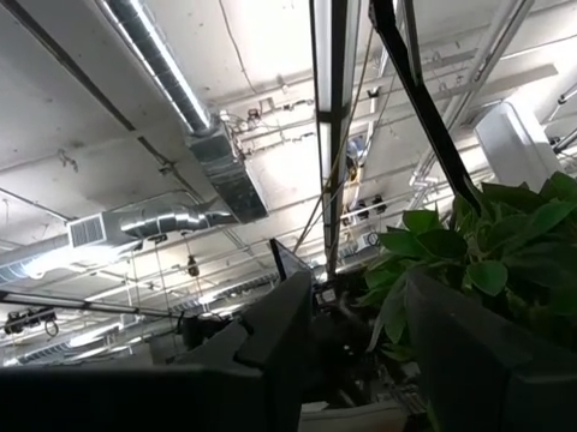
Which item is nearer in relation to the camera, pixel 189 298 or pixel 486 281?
pixel 486 281

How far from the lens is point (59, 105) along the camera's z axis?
2425 mm

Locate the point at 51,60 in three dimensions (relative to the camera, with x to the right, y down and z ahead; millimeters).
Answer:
(-1240, -818, 2158)

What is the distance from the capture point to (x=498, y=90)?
350.2cm

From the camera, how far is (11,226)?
329.6 centimetres

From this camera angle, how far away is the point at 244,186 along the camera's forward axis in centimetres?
321.8

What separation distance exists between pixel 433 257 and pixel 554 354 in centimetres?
15.2

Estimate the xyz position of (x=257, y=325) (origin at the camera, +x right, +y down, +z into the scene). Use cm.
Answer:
(-0.5, 2.0, 7.3)

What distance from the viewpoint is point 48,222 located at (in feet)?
11.159

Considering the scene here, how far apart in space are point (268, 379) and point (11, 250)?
13.765ft

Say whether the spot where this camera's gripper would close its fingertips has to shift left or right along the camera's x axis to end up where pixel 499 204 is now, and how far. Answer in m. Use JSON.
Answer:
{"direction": "right", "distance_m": 0.102}

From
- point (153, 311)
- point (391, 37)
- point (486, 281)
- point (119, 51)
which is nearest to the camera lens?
point (486, 281)

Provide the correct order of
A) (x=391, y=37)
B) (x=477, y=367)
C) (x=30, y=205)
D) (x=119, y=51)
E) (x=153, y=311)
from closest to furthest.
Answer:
(x=477, y=367), (x=391, y=37), (x=119, y=51), (x=30, y=205), (x=153, y=311)

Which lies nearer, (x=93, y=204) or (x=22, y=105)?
(x=22, y=105)

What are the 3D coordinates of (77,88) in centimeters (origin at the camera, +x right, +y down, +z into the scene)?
(-120.4, -73.6, 234.6)

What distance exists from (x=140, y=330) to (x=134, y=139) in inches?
127.80

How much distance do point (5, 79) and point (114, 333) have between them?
148.17 inches

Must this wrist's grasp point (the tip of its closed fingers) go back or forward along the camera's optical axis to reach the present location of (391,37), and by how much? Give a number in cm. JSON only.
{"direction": "forward", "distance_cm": 60.9}

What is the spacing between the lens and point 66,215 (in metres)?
3.412

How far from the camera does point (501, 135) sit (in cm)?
338.1

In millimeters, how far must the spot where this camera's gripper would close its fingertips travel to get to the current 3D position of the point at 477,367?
47

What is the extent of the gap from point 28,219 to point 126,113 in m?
1.401

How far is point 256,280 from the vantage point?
18.079 ft

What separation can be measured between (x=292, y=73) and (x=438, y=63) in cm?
120.3

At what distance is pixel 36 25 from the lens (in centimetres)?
198.4

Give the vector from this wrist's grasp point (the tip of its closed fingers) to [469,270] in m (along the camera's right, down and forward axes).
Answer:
(0.066, 0.006, 0.071)

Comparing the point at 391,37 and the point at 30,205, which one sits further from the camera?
the point at 30,205
